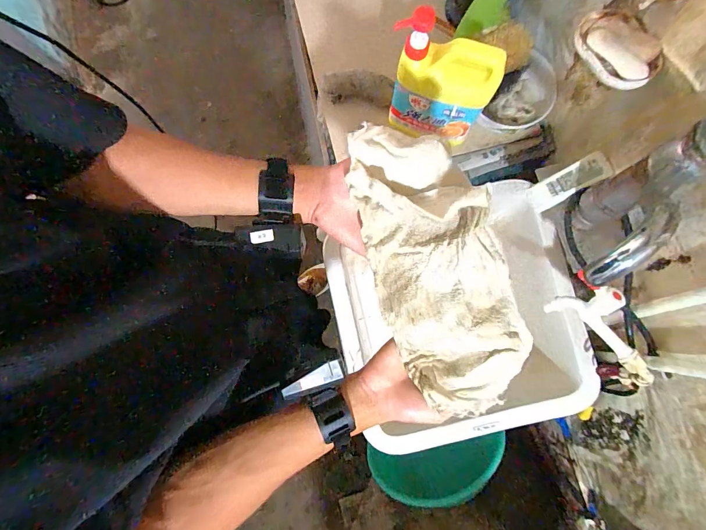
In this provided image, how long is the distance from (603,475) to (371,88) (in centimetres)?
100.4

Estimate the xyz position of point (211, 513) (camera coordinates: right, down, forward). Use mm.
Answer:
(-127, 223, 330)

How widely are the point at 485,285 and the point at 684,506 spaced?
61.0 cm

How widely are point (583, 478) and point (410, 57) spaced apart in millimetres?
1078

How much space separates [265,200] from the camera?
0.375 meters

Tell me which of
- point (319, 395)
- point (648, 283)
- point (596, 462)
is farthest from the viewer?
point (596, 462)

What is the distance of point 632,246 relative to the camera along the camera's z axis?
0.313m

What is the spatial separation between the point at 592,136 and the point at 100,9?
210.0 cm

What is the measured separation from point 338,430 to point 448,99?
474 mm

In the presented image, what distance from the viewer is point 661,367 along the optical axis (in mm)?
540

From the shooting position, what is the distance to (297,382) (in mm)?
380

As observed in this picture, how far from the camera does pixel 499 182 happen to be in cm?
72.2

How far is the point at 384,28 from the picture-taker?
70.7 cm

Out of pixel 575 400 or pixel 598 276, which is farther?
pixel 575 400

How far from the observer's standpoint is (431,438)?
66.6 cm

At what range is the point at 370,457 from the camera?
103.0cm

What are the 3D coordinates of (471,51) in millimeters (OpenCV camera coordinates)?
(155, -279, 481)

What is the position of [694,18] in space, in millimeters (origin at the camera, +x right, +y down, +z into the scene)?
(272, -196, 293)

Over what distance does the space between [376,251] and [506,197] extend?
0.480m

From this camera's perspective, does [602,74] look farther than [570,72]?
No

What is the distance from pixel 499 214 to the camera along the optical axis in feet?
2.527

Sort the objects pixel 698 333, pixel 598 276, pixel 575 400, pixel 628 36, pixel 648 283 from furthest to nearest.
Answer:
pixel 575 400 → pixel 648 283 → pixel 698 333 → pixel 628 36 → pixel 598 276

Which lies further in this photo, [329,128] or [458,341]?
[329,128]
